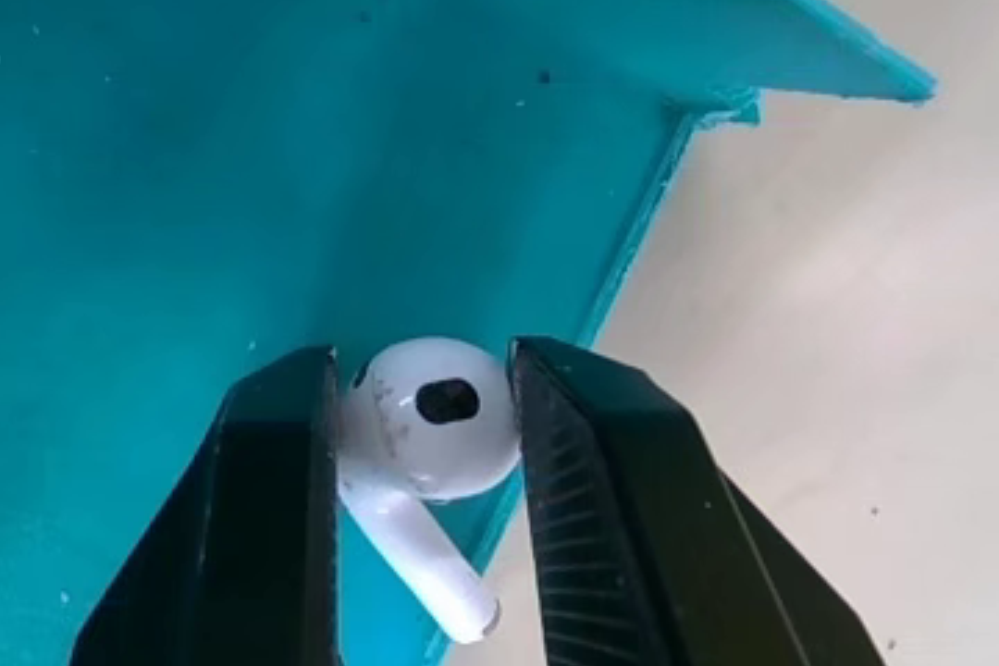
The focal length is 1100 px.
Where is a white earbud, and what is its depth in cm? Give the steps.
Position in the image: (431, 434)
Endpoints: (417, 594), (435, 340)
Size in pixels = √((435 − 417)² + (594 − 340)²) = 255 px
True size ≈ 2.5 cm
Distance = focal length × true size / size in pixels = 1100 × 2.5 / 255 = 10.8 cm
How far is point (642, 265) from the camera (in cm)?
12.4
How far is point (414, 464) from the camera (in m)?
0.10
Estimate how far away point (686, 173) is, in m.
0.12
